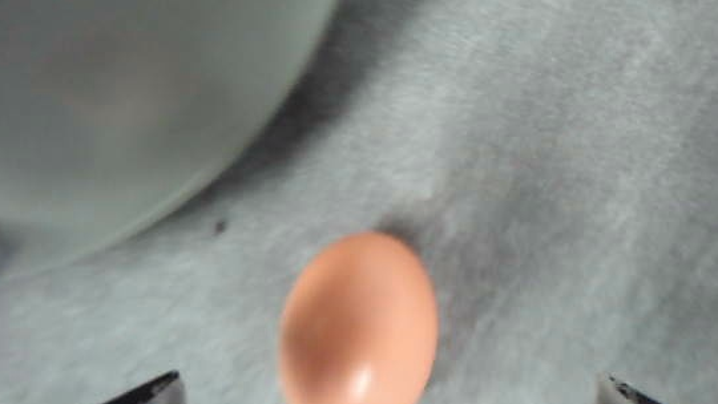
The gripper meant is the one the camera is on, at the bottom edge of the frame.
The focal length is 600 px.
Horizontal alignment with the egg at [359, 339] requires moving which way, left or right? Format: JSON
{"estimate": "left"}
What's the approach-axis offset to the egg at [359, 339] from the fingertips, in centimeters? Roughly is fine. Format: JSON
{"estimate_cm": 2}
